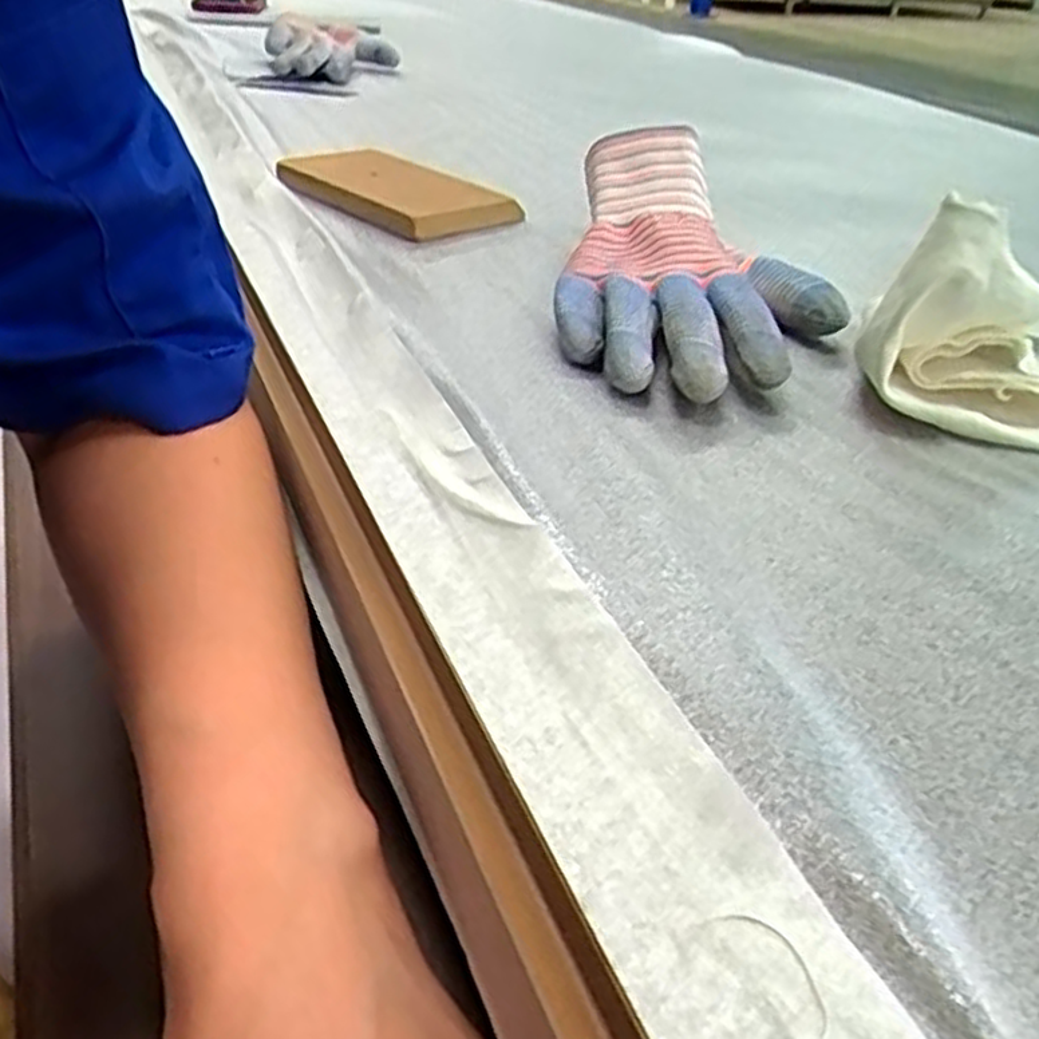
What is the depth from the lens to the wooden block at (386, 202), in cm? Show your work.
Opposite edges: (286, 158), (491, 228)
True size across the line of sight: about 12.4 cm
Size in the image = sqrt((491 - 286)^2 + (228 - 158)^2) = 217 px
Focal length: about 890 px
Distance = focal length * true size / size in the image = 890 * 12.4 / 217 = 50.9 cm
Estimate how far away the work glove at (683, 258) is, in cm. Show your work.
Opposite edges: (553, 308), (850, 310)
True size across the line of sight: about 13.1 cm
Size in the image = sqrt((850 - 553)^2 + (310 - 308)^2) = 297 px
Distance = focal length * true size / size in the image = 890 * 13.1 / 297 = 39.3 cm
